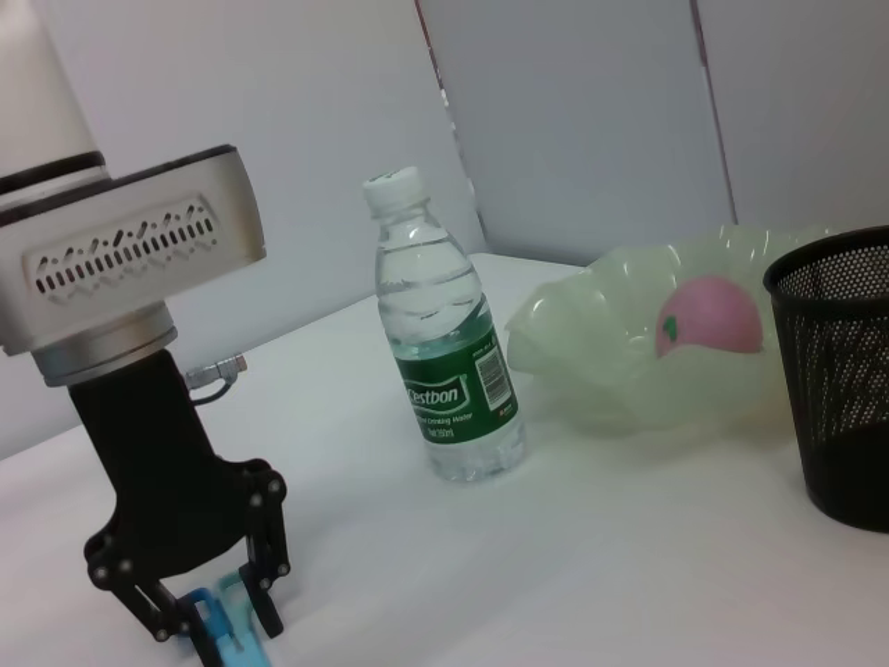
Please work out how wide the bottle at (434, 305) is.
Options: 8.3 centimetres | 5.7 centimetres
5.7 centimetres
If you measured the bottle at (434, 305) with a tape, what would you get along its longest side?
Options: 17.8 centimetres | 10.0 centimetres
17.8 centimetres
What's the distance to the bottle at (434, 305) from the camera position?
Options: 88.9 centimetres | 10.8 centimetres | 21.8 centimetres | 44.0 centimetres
44.0 centimetres
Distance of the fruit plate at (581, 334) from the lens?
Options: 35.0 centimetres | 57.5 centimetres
57.5 centimetres
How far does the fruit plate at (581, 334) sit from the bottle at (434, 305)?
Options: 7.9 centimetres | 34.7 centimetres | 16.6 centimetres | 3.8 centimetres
16.6 centimetres
